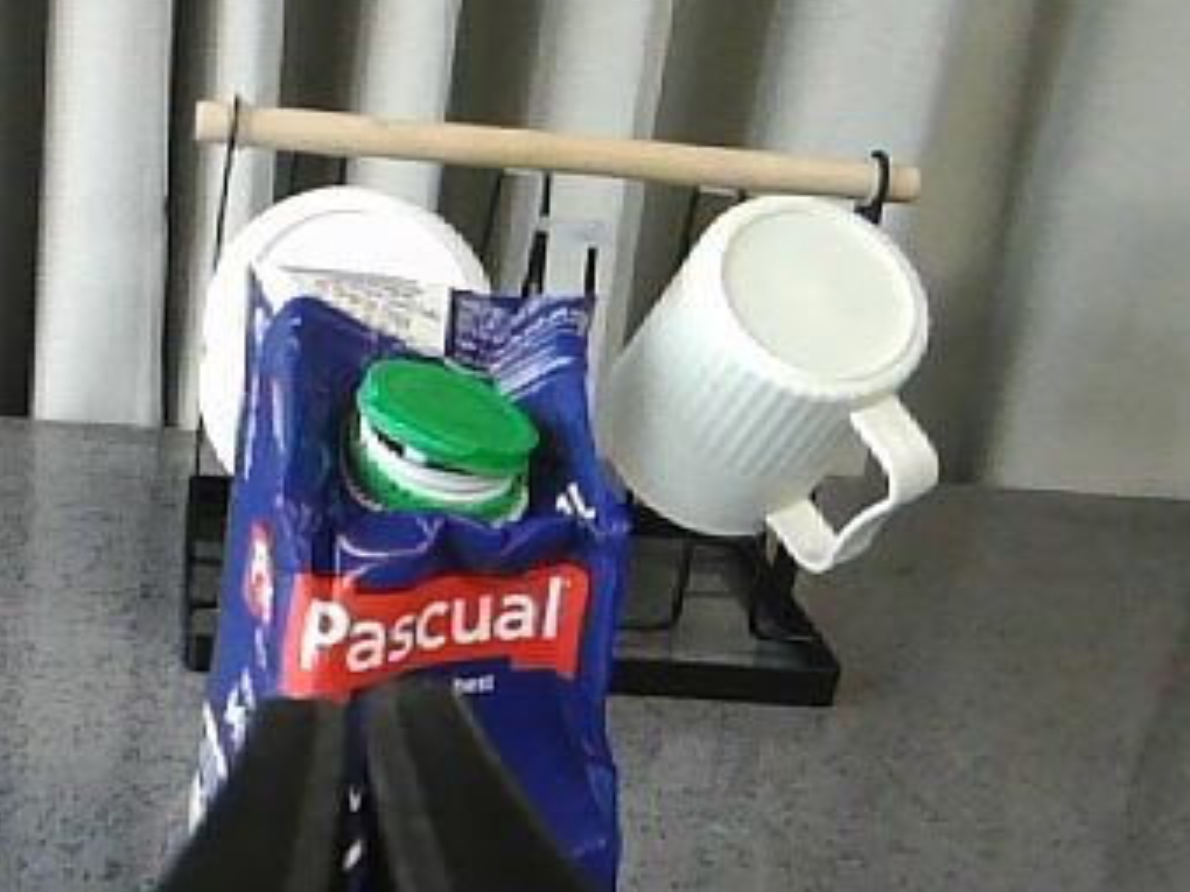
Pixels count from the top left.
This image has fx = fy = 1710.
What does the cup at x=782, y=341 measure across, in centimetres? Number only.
9.8

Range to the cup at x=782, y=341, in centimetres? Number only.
51.6

